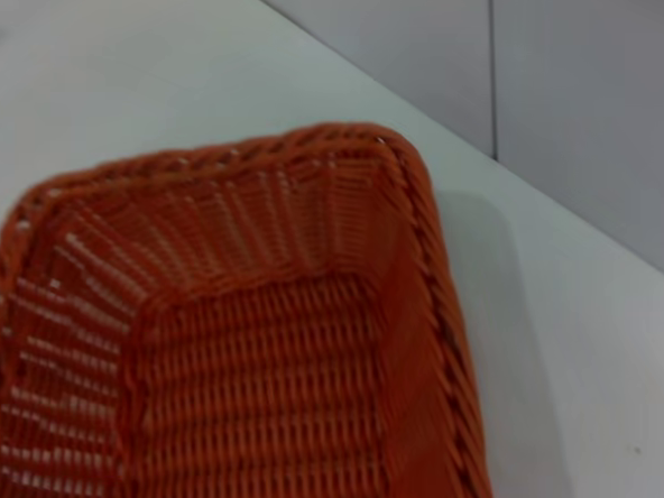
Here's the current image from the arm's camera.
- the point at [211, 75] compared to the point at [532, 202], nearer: The point at [532, 202].
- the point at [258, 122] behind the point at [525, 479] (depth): 14.2 centimeters.
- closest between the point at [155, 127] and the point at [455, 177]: The point at [455, 177].
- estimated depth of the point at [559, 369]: 36.5 centimeters.
